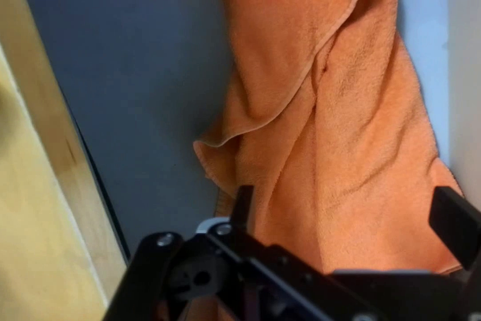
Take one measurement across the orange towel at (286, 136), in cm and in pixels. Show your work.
True size: about 25.4 cm
Opposite edges: (203, 136), (434, 136)
Size in the image = 434 - 203 = 231 px
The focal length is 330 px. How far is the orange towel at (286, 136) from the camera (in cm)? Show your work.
Depth = focal length * true size / size in the image = 330 * 25.4 / 231 = 36.3 cm
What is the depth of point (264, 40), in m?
0.313
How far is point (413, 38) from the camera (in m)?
0.332
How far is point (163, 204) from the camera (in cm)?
43.2
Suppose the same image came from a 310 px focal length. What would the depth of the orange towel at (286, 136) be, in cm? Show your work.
Depth = focal length * true size / size in the image = 310 * 25.4 / 231 = 34.1 cm
